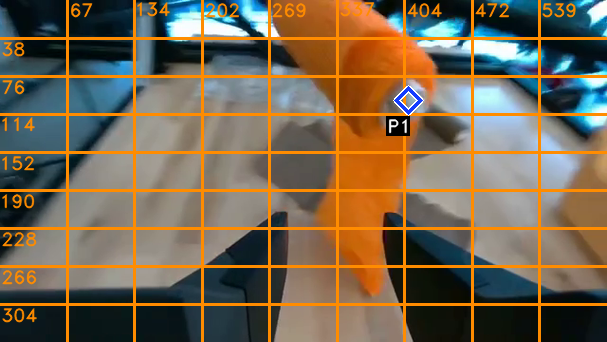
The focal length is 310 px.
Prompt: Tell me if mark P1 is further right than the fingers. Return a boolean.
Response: true

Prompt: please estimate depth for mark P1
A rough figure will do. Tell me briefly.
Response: The camera is 94 mm from mark P1.

